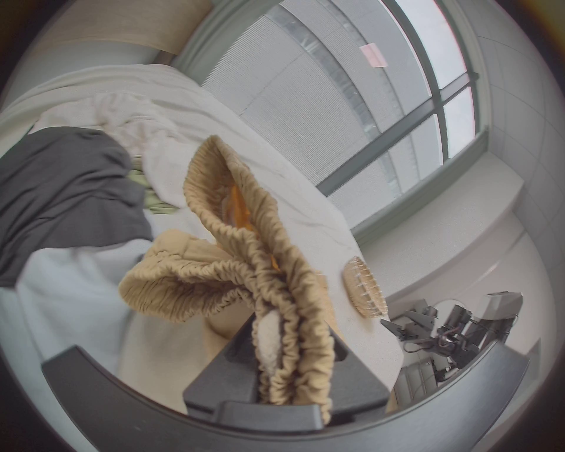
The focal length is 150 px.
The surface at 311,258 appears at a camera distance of 44.7 centimeters.
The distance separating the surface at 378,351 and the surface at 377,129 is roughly 159.9 centimeters.
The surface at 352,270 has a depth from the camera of 49.9 centimeters.
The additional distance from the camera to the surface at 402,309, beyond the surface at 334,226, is 69.4 centimeters.
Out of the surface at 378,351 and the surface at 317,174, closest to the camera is the surface at 378,351.
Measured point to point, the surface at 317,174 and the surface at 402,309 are 219.5 centimeters apart.
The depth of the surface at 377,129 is 109.4 centimeters.
